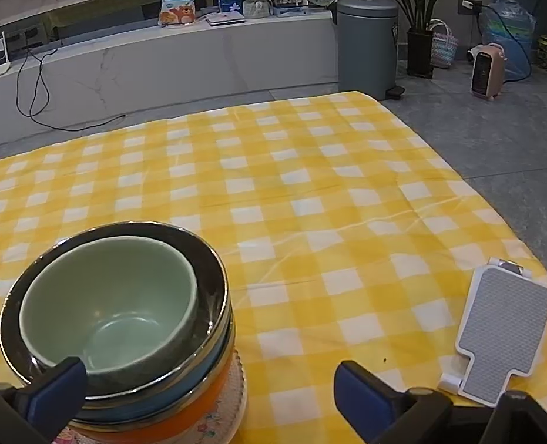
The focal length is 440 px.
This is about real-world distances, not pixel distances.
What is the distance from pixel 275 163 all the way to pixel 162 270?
31.9cm

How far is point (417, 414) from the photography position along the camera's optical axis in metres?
0.082

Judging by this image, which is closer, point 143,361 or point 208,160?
point 143,361

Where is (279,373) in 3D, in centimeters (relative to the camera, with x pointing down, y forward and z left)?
(11.0, 30.9, -0.6)

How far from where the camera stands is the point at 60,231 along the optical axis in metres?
0.458

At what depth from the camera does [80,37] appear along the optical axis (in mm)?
1763

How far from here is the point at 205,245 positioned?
248mm

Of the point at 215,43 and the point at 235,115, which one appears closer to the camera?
the point at 235,115

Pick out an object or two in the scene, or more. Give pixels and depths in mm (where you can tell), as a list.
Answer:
- orange bowl [159,435]: 208 mm
- flowered glass plate [218,429]
- steel-rimmed bowl [212,276]: 230 mm
- pale green bowl [112,312]: 255 mm
- yellow-and-white checked cloth [336,229]: 437 mm

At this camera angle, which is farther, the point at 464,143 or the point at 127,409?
the point at 464,143

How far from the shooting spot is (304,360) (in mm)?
318

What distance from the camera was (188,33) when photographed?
165.7 centimetres

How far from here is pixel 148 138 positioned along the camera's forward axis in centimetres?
62.8

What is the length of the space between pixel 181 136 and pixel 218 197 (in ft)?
0.592

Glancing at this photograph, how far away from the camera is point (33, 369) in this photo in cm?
18.1

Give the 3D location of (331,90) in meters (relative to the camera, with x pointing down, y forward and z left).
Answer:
(-0.573, 1.861, -0.263)

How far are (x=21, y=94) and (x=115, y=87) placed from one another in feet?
1.349

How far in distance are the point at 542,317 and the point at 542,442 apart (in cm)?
25.3
